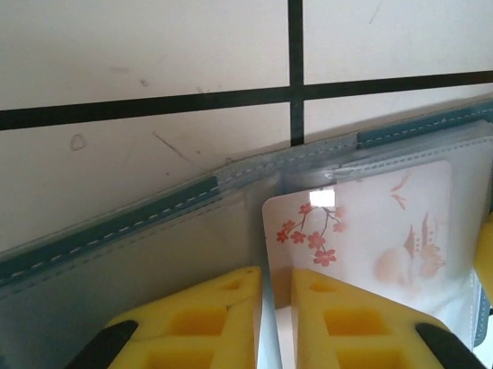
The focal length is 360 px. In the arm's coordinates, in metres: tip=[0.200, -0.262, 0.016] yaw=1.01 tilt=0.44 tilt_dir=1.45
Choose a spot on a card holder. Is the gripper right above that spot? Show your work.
Card holder: pixel (53, 288)
Going straight down, the gripper lands at: (275, 284)
Gap right in the picture ≈ -0.051 m
Gap up in the picture ≈ 0.008 m
Picture right, in the arm's axes = (cos(yaw), sin(yaw)) = (cos(1.01), sin(1.01)) = (0.532, 0.847)
Picture up, in the arm's axes = (-sin(yaw), cos(yaw)) = (-0.847, 0.532)
Move = gap right × picture right + gap up × picture up = -0.051 × (0.532, 0.847) + 0.008 × (-0.847, 0.532) = (-0.034, -0.039) m
Target = tip + move = (0.200, -0.262) + (-0.034, -0.039) = (0.166, -0.301) m
Length of the move = √((-0.034)² + (-0.039)²) = 0.052 m
Lined up (within 0.02 m)? 0.052 ≥ 0.02, so no
